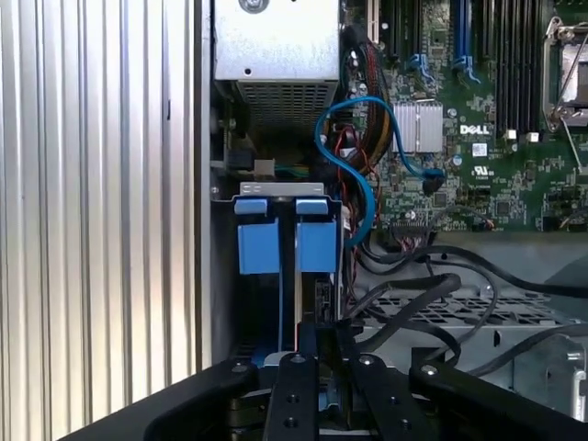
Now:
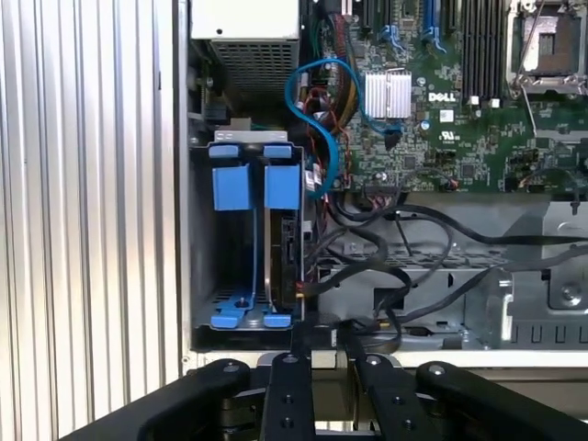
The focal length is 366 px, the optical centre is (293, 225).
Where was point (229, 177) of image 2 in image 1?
[256, 236]
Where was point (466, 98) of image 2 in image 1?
[501, 131]
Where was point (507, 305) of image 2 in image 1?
[579, 383]
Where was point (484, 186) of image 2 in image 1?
[521, 224]
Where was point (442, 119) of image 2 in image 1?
[475, 154]
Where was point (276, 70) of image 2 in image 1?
[305, 108]
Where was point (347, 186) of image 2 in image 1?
[374, 226]
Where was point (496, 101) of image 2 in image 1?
[535, 135]
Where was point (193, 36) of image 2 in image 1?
[217, 76]
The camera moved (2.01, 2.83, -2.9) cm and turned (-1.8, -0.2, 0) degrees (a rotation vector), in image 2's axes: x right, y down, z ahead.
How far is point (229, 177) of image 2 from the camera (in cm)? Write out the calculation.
In image 1: (256, 236)
Lens distortion: small
Corrected for the turn = (256, 236) rotated by (1.8, 0.2, 0) degrees = (257, 224)
Shift in y = 224 - 177 = 47 px
Pixels from centre = 224 - 225 = -1 px
Depth = (focal length * move down - pixels from centre * move ahead) / shift = (366 * 2.83 - (-1) * (-2.9)) / 47 = (1035.78 - 2.9) / 47 = 1032.88 / 47 = 22.0 cm
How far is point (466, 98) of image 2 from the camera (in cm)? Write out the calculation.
In image 1: (501, 131)
Lens distortion: small
Corrected for the turn = (501, 131) rotated by (1.8, 0.2, 0) degrees = (505, 118)
Shift in x = 505 - 466 = 39 px
Pixels from centre = 505 - 293 = 212 px
Depth = (focal length * move right - pixels from centre * move ahead) / shift = (366 * 2.01 - 212 * (-2.9)) / 39 = (735.66 - (-614.8)) / 39 = 1350.46 / 39 = 34.6 cm
